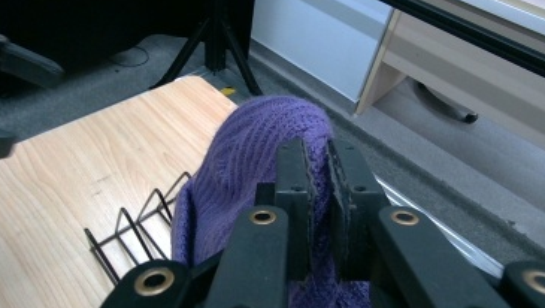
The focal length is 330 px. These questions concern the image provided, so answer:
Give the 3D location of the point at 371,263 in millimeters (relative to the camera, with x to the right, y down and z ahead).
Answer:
(23, 26, 76)

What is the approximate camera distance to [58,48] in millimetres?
1379

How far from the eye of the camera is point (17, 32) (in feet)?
4.027

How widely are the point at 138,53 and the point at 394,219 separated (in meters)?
1.929

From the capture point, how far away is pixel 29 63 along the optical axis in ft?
0.919

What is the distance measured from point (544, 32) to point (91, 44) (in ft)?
5.700

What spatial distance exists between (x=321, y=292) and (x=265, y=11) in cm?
178.2

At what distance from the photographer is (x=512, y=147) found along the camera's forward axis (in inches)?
62.04

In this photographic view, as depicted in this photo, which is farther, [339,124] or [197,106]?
[339,124]

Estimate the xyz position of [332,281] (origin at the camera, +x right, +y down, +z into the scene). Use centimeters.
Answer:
(1.7, 3.7, 9.5)

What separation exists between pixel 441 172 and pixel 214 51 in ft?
3.939

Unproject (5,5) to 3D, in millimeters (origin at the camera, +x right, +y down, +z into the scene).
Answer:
(-919, -513, 1143)

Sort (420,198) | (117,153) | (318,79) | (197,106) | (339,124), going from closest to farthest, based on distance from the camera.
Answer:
(117,153), (197,106), (420,198), (339,124), (318,79)

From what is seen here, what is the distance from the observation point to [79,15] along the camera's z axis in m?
1.344

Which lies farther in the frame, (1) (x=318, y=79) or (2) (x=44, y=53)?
(1) (x=318, y=79)

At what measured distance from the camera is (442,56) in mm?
1200

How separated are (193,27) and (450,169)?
1.487 m

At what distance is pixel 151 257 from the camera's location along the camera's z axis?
45.0 centimetres

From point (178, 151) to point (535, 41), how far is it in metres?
1.103

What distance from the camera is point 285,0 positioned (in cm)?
156.4

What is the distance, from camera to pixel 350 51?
1.449m

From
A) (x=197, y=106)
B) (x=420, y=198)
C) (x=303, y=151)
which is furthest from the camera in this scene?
(x=420, y=198)
